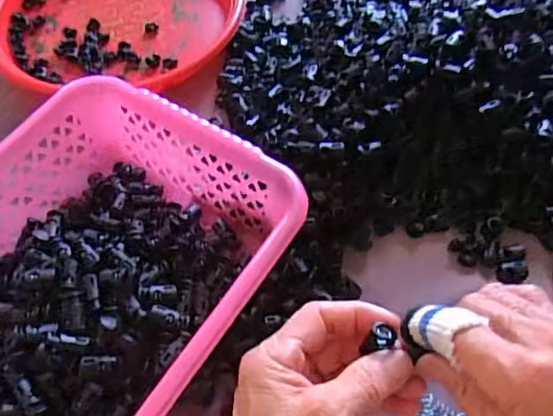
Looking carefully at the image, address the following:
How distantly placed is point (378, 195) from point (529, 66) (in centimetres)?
16.1

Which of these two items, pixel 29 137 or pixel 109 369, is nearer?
pixel 109 369

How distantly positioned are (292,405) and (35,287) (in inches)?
8.51

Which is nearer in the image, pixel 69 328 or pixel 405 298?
pixel 69 328

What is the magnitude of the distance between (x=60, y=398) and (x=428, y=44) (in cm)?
37.2

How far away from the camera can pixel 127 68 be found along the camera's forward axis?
50.9cm

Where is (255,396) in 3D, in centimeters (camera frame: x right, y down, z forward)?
(-1.0, 8.5, 24.1)

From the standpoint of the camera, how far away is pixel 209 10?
0.554 meters

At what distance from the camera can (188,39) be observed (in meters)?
0.532

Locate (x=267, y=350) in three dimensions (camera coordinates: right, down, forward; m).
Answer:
(-0.004, 0.068, 0.255)

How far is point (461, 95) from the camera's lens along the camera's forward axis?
1.368 feet

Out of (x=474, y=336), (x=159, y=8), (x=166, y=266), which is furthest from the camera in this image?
(x=159, y=8)

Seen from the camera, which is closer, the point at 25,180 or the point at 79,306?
the point at 79,306

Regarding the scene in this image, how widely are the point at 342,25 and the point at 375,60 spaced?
95 millimetres

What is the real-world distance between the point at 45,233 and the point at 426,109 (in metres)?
0.306

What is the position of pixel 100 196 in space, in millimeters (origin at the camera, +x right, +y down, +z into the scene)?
(-145, -10, 436)

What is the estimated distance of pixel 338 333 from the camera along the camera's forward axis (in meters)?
0.268

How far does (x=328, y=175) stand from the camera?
40.4 cm

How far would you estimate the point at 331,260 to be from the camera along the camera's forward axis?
1.312 ft

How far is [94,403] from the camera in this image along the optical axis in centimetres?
33.8

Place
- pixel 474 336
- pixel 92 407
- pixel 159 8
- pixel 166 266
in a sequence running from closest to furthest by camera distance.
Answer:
pixel 474 336
pixel 92 407
pixel 166 266
pixel 159 8

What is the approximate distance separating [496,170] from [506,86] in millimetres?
67

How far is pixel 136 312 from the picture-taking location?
0.356m
